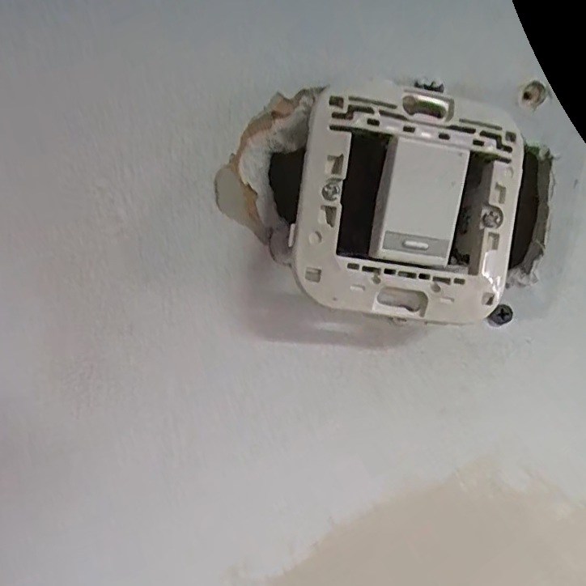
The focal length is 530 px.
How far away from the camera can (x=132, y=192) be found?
0.18 metres

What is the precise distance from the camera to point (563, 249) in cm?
18.6

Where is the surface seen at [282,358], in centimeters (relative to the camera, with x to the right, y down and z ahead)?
(-0.4, 2.5, 19.7)

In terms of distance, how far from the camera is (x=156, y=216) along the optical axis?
7.18 inches

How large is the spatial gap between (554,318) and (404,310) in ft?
0.22

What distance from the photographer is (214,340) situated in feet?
0.64

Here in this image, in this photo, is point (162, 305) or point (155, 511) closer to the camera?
point (162, 305)

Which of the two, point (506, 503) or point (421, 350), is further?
point (506, 503)

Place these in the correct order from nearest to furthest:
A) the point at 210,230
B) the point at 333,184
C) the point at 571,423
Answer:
the point at 333,184 < the point at 210,230 < the point at 571,423

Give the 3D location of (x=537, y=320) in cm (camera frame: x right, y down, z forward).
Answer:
(8.9, 1.0, 19.3)

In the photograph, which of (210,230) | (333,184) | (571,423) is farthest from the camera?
(571,423)

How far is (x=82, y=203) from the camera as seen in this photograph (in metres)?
0.18

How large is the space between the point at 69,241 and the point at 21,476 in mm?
97

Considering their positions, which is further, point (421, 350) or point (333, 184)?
point (421, 350)

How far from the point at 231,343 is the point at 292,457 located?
0.180ft

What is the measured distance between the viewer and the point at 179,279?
0.621 feet

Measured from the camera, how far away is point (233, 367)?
0.652 feet

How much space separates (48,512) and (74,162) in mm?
142

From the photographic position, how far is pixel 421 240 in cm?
15.6

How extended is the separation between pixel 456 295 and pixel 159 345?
0.351ft

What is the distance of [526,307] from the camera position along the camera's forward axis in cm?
19.1

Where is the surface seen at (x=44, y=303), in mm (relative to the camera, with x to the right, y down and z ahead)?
(-90, 4, 191)

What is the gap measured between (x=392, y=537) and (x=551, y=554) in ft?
0.23
